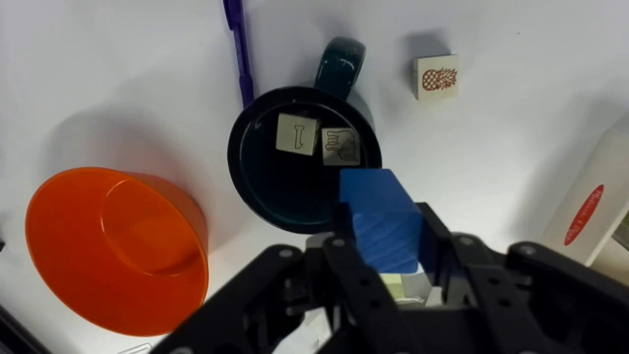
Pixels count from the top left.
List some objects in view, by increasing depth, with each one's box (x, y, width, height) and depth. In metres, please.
1. white wooden block: [414, 55, 45, 46], 0.268 m
2. white box: [542, 121, 87, 145], 0.281 m
3. white wooden block: [321, 127, 39, 39], 0.286 m
4. white wooden block: [276, 114, 43, 42], 0.289 m
5. purple pen: [223, 0, 31, 108], 0.294 m
6. dark teal mug: [228, 37, 154, 197], 0.294 m
7. orange cup: [26, 167, 182, 169], 0.404 m

